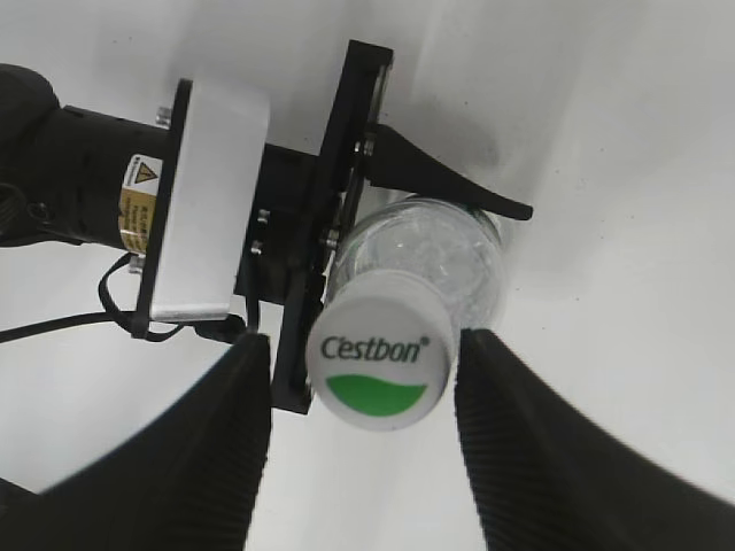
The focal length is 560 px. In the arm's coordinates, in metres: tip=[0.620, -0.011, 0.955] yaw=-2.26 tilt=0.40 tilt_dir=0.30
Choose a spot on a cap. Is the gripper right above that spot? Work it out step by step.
Cap: pixel (379, 367)
Going straight down, the gripper lands at: (365, 372)
Error right in the image: about 0.005 m
Error up in the image: about 0.003 m
Image right, in the arm's axes = (cos(yaw), sin(yaw)) = (cos(-2.26), sin(-2.26)) = (-0.636, -0.772)
Image up, in the arm's axes = (-sin(yaw), cos(yaw)) = (0.772, -0.636)
Move = error right * image right + error up * image up = 0.005 * (-0.636, -0.772) + 0.003 * (0.772, -0.636) = (-0.001, -0.006) m
Goal = tip + move = (0.620, -0.011) + (-0.001, -0.006) = (0.619, -0.017) m
Length of the move = sqrt((-0.001)^2 + (-0.006)^2) = 0.006 m
Lined up (within 0.02 m)? 0.006 < 0.02, so yes
